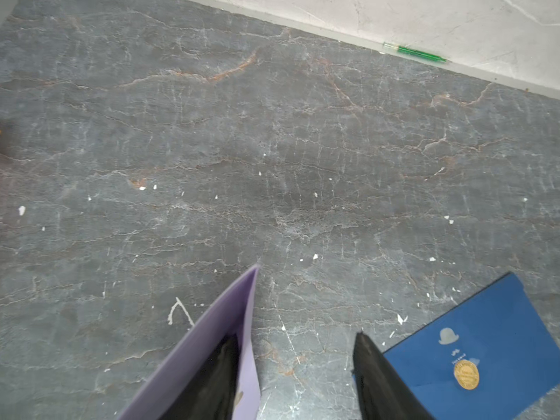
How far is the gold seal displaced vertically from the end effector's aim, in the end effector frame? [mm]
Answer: 165 millimeters down
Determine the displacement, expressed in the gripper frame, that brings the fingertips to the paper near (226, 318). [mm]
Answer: 30 millimeters left / 10 millimeters up / 3 millimeters forward
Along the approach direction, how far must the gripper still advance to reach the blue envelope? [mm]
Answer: 115 millimeters
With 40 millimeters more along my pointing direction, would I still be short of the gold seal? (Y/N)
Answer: Y
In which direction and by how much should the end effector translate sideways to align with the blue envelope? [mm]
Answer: 212 millimeters right
